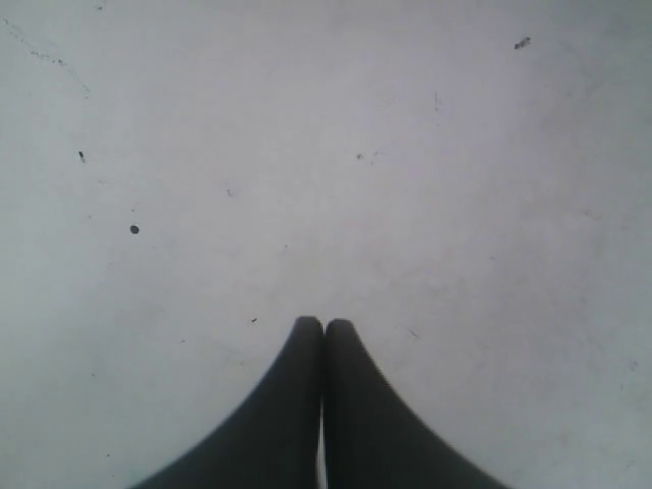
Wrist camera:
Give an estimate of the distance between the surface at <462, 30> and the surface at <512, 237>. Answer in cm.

9.7 centimetres.

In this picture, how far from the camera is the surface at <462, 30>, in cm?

21.8 centimetres.

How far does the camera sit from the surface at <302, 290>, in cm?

25.2 centimetres.

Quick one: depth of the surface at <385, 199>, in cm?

23.9 centimetres.

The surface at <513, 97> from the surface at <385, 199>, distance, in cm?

7.2 centimetres.

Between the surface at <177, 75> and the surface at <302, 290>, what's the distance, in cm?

11.7 centimetres.

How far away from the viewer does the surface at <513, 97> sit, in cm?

22.3 centimetres.

